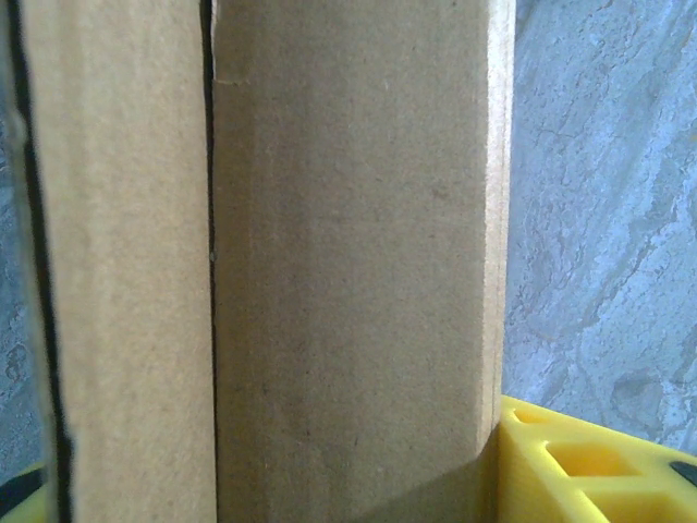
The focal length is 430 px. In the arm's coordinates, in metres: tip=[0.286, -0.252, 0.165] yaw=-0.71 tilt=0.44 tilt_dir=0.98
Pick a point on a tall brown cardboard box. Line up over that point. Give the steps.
Tall brown cardboard box: pixel (362, 111)
Spot straight below the gripper: (359, 423)
Gap right in the picture ≈ 0.002 m
Gap up in the picture ≈ 0.059 m
Picture right, in the arm's axes = (cos(yaw), sin(yaw)) = (cos(-0.71), sin(-0.71)) = (0.758, -0.652)
Picture up, in the arm's axes = (-sin(yaw), cos(yaw)) = (0.652, 0.758)
Move = gap right × picture right + gap up × picture up = 0.002 × (0.758, -0.652) + 0.059 × (0.652, 0.758) = (0.040, 0.043) m
Target = tip + move = (0.286, -0.252) + (0.040, 0.043) = (0.326, -0.209) m
Distance to move = √(0.040² + 0.043²) = 0.059 m
Lined up to begin with (within 0.02 m)? 0.059 ≥ 0.02, so no
